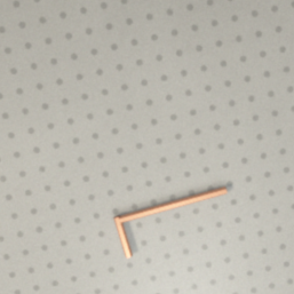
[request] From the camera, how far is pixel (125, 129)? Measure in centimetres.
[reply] Around 21.0 cm
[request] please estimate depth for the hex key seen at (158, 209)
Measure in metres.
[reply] Around 0.213 m
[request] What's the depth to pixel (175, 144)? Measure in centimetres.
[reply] Around 21.0 cm
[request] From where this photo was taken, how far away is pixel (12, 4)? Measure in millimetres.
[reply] Around 201 mm
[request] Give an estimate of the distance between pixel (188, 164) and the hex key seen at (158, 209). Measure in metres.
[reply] Around 0.028 m
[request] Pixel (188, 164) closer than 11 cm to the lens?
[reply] No
